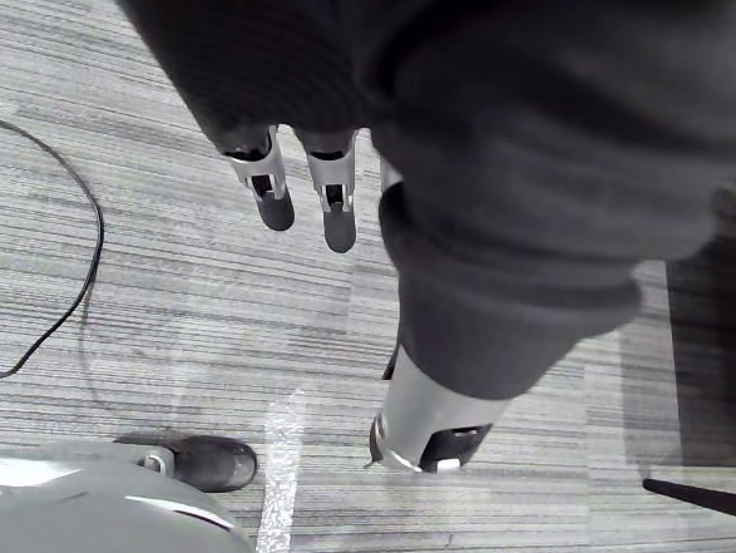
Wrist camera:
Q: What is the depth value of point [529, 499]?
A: ~62.6 cm
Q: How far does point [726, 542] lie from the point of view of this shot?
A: ~70.9 cm
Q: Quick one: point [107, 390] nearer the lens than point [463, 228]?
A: no
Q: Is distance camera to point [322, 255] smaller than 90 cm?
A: yes
